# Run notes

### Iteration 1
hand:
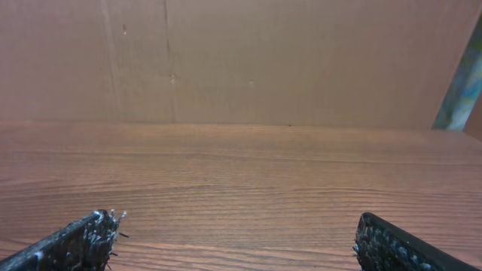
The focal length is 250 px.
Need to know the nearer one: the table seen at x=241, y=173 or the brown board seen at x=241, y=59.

The table

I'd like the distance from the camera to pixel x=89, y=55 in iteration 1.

57.4 centimeters

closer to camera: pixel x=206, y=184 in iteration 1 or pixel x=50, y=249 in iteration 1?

Pixel x=50, y=249 in iteration 1


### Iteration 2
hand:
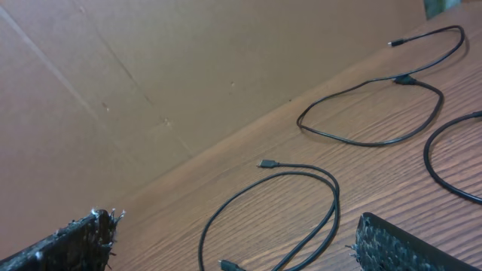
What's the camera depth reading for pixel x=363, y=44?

57.5 centimeters

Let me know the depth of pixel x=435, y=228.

22.0 centimeters

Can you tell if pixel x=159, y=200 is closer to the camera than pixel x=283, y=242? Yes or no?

No


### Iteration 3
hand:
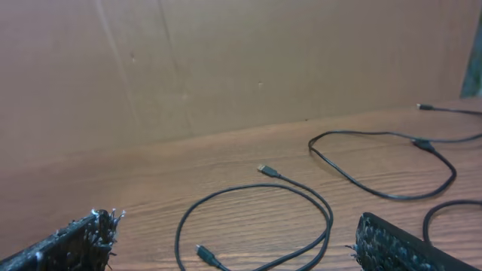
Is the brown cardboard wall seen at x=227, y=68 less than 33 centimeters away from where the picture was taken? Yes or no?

No

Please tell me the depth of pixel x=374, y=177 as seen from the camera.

38.2 centimeters

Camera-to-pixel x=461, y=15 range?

51.0 centimeters

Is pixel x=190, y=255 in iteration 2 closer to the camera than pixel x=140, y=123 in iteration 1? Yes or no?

Yes

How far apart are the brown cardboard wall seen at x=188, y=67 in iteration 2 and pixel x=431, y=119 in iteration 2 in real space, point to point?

46.8 centimeters

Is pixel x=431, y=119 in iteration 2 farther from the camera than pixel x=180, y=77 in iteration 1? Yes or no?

No

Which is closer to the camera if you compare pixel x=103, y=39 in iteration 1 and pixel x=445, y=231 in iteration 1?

Pixel x=445, y=231 in iteration 1

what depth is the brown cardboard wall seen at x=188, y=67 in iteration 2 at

57.1 centimeters

